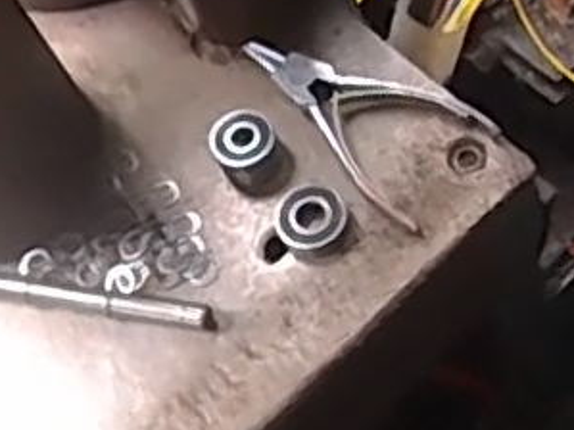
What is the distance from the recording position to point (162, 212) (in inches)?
23.27

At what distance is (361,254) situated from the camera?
559 mm

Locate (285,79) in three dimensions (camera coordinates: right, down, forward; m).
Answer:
(0.000, -0.069, 0.602)

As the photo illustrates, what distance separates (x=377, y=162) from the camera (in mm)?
580

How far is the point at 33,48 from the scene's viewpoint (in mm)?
565

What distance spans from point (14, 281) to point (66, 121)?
0.080 metres

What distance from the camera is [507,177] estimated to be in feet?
1.842

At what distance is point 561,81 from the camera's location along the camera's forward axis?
68.1 centimetres

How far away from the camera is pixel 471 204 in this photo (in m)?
0.560

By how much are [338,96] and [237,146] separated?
2.24 inches

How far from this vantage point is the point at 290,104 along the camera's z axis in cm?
59.9

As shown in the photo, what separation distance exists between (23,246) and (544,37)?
1.051ft

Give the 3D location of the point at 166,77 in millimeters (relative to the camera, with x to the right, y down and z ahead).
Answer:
(-61, -72, 630)

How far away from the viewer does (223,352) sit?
21.66 inches

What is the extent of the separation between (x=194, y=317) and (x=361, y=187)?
3.94 inches

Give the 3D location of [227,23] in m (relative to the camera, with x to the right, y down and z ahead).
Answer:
(-0.029, -0.099, 0.618)
